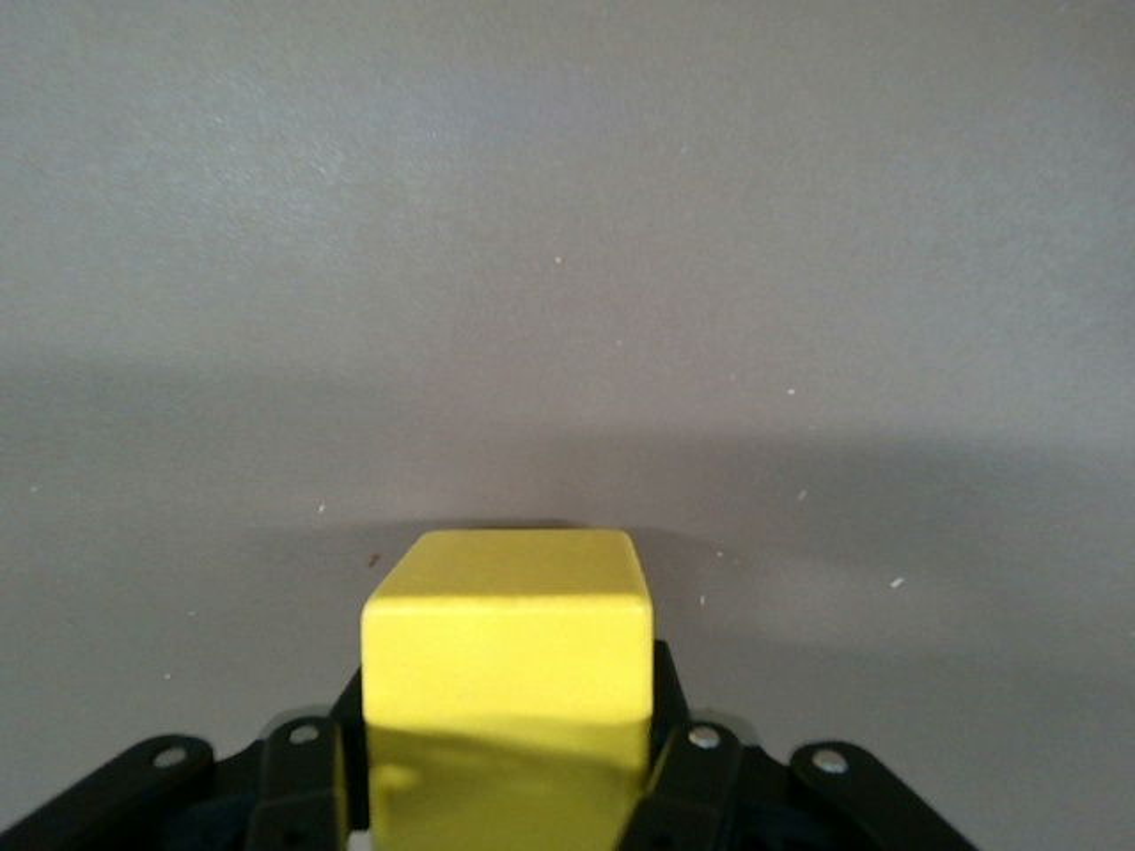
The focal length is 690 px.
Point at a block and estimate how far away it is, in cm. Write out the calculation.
Position in the image: (509, 637)
Opposite edges: (364, 690), (649, 690)
Size in pixels = 649 - 364 = 285 px
Physical size ~ 4.9 cm
Depth = focal length * physical size / size in pixels = 690 * 4.9 / 285 = 11.9 cm
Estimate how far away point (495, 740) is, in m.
0.118
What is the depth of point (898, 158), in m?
0.164
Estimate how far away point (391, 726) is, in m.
0.118
